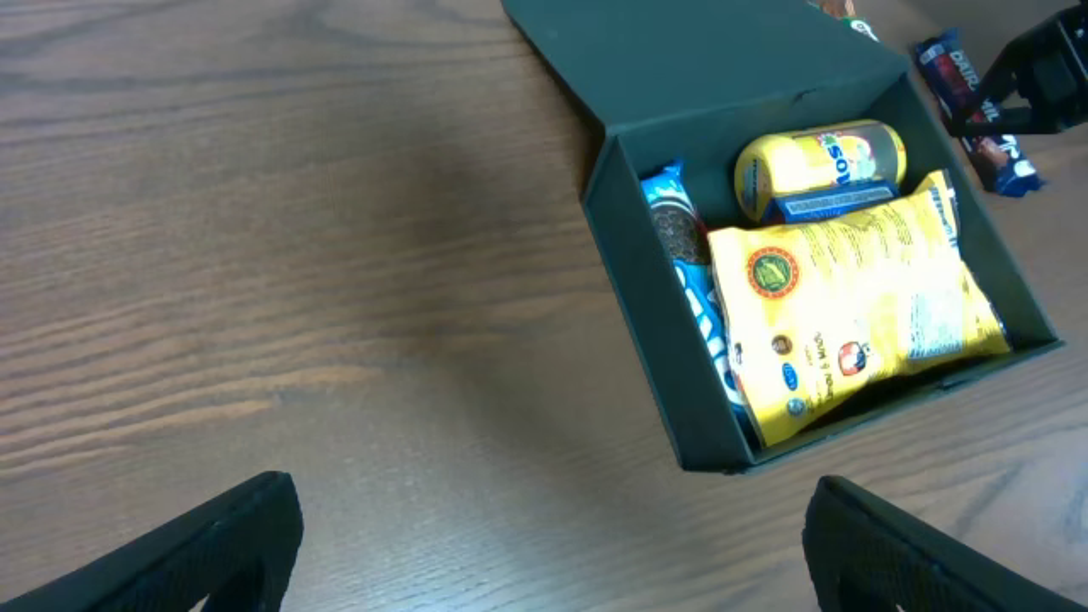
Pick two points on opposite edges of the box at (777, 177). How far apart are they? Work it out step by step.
True size ≈ 21.1 cm
Opposite edges: (598, 246), (933, 118)
Apparent size = √((933 - 598)² + (246 - 118)²) = 359 px
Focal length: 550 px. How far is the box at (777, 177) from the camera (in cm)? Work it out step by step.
Depth = focal length × true size / apparent size = 550 × 21.1 / 359 = 32.3 cm
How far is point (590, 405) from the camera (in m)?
0.329
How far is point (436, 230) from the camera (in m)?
0.347
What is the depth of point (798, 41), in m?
0.354
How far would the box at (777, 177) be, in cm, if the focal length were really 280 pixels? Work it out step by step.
Depth = focal length × true size / apparent size = 280 × 21.1 / 359 = 16.5 cm
